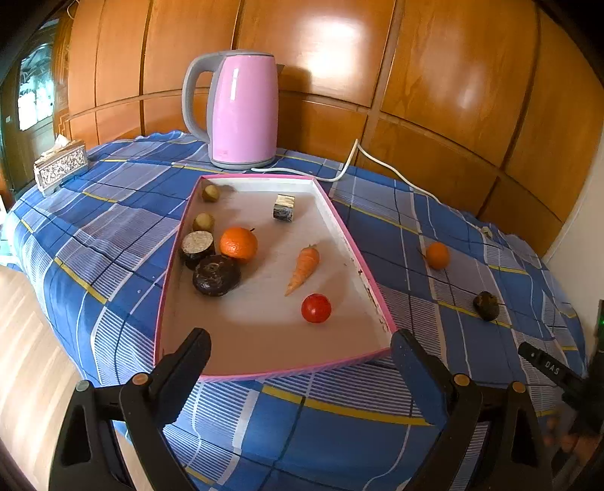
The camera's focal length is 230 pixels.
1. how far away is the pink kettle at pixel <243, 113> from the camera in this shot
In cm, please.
about 34.3 centimetres
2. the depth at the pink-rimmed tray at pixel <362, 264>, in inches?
about 9.0 inches
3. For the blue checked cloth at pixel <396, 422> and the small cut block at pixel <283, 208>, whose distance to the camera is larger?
the small cut block
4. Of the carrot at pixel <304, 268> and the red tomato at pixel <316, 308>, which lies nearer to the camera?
the red tomato
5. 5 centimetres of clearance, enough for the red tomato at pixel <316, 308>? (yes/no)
yes
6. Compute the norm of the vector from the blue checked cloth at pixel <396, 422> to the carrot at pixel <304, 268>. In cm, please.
about 16.8 centimetres
